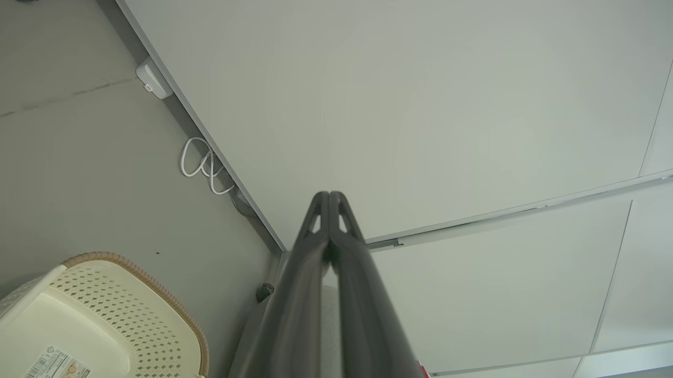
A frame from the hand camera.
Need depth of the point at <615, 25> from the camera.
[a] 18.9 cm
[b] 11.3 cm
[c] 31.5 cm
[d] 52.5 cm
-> d
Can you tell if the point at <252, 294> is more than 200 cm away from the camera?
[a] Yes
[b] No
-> b
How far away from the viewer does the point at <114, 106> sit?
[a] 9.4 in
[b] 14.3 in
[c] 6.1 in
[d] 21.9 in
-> d
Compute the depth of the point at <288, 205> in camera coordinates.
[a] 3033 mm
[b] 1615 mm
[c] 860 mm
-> c
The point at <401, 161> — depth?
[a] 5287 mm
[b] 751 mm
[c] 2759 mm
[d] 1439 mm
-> b
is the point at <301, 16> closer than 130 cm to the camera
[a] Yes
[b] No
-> a
